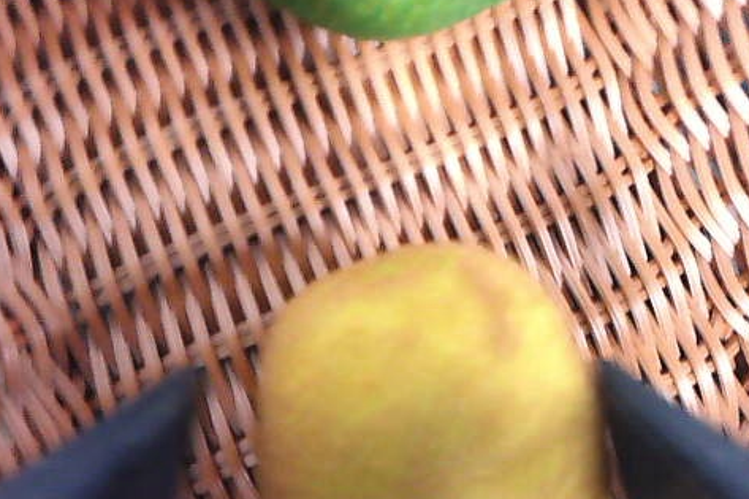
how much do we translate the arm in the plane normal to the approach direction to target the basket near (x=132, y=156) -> left 5.6 cm and up 2.9 cm
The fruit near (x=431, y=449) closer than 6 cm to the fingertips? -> yes
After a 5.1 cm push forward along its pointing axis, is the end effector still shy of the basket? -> no
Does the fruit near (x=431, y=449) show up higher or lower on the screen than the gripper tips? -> lower
